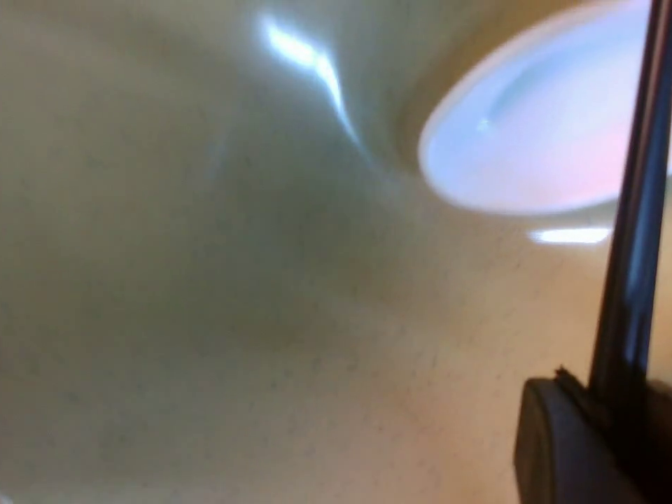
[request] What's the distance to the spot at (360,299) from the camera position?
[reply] About 18.5cm.
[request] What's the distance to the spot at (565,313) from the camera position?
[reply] About 19.0cm.
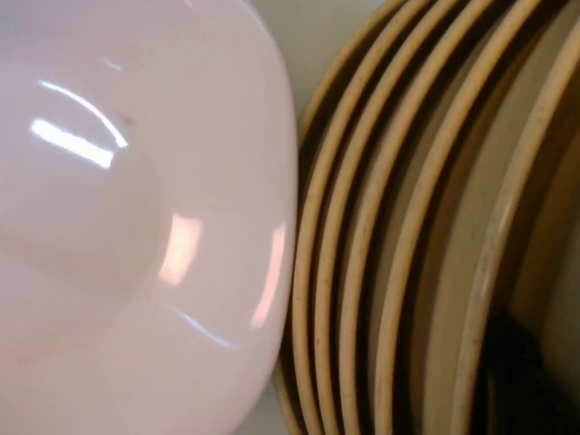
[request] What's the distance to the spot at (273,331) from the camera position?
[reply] About 14.3cm.
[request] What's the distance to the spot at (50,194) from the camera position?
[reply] About 13.7cm.
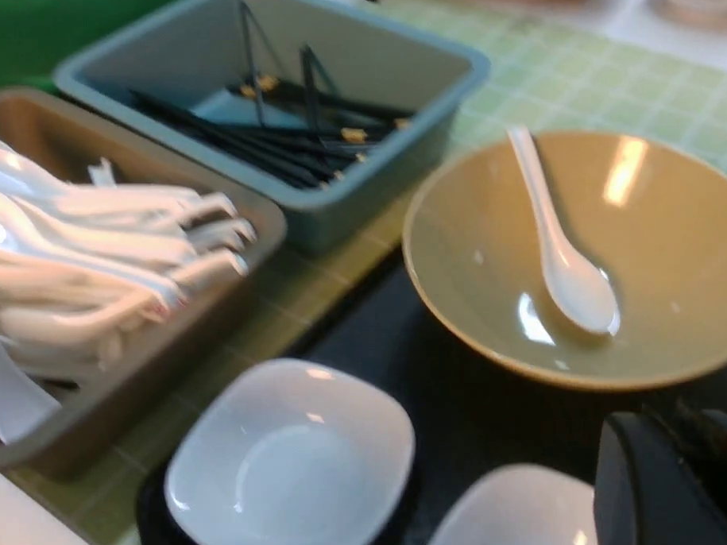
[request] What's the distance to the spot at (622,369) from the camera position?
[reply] About 45.1cm.
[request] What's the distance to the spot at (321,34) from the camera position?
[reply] About 67.2cm.
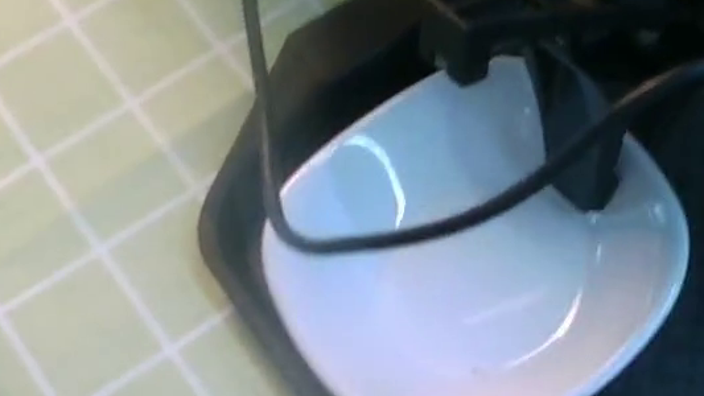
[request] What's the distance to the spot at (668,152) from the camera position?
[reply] About 42.3cm.
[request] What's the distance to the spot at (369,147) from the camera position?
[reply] About 41.2cm.
